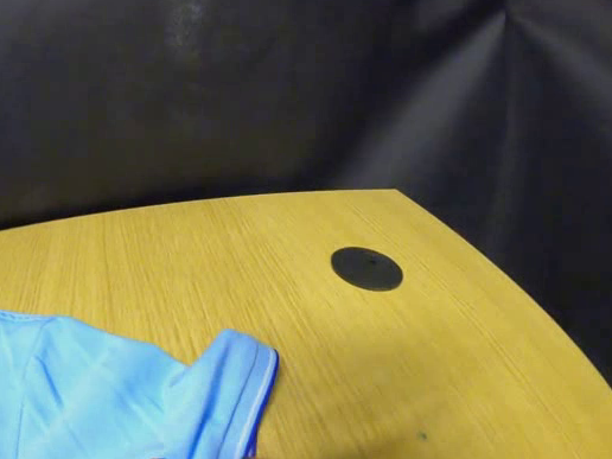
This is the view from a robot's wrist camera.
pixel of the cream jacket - cream jacket not visible
measured depth of the round black cap - 0.27 m
black cloth wall pixel - [179, 74]
